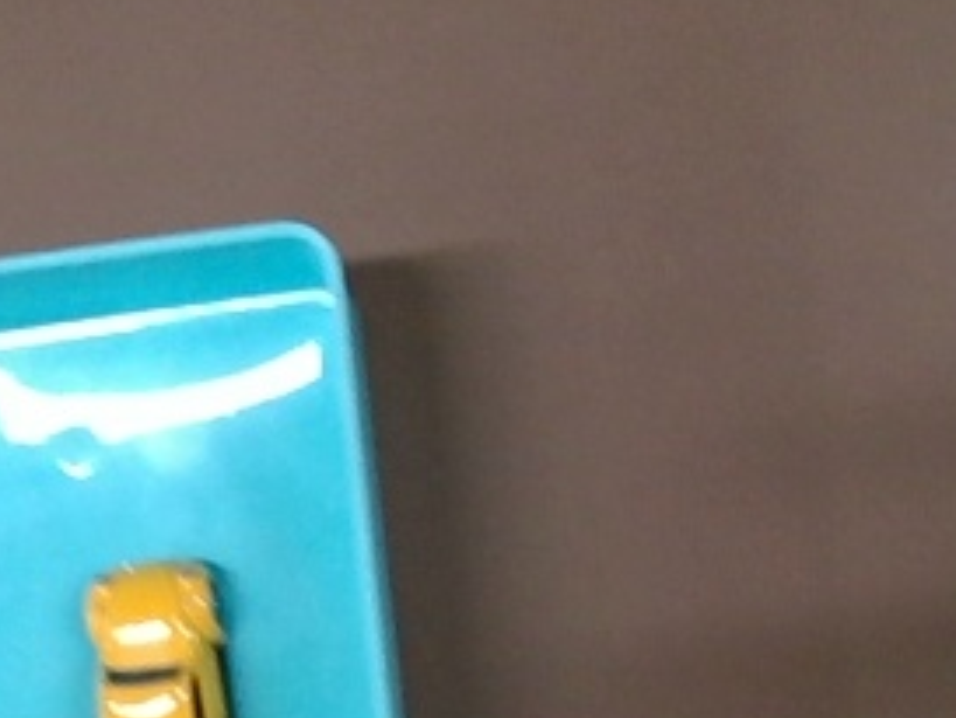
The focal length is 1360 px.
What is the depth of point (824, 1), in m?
0.470
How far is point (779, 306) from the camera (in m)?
0.484
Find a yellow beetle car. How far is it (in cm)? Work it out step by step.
Pixel: (152, 614)
Edges: (98, 712), (226, 695)
Size in pixels = √((226 − 98)² + (712 − 695)²) = 129 px
Real size ≈ 4.6 cm
Depth = focal length × real size ÷ size in pixels = 1360 × 4.6 ÷ 129 = 48.5 cm
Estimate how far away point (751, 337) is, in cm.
48.6
